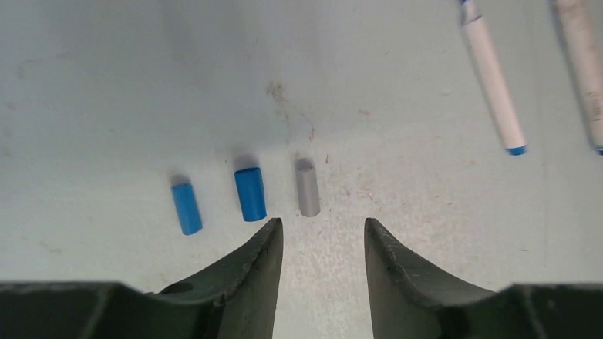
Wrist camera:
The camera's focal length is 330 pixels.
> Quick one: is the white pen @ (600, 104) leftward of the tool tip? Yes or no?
no
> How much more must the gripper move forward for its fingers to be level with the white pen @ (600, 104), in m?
0.098 m
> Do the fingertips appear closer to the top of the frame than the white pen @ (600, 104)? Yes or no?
no
